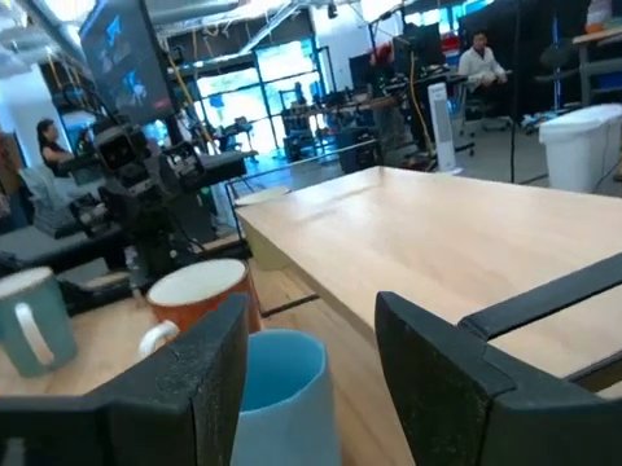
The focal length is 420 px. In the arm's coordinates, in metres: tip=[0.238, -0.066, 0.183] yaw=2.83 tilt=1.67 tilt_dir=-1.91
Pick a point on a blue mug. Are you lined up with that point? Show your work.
Blue mug: at (287, 431)
Spot straight below the gripper: below the image
Offset right in the image ≈ -0.032 m
Offset up in the image ≈ 0.107 m
Image right, in the arm's axes = (cos(yaw), sin(yaw)) = (cos(2.83), sin(2.83)) = (-0.952, 0.307)
Image up, in the arm's axes = (-sin(yaw), cos(yaw)) = (-0.307, -0.952)
Move = offset right × image right + offset up × image up = -0.032 × (-0.952, 0.307) + 0.107 × (-0.307, -0.952) = (-0.002, -0.112) m
New position = tip + move = (0.238, -0.066) + (-0.002, -0.112) = (0.236, -0.178) m
Distance to move = √((-0.002)² + (-0.112)²) = 0.112 m
Lined up (within 0.02 m)? 0.112 ≥ 0.02, so no
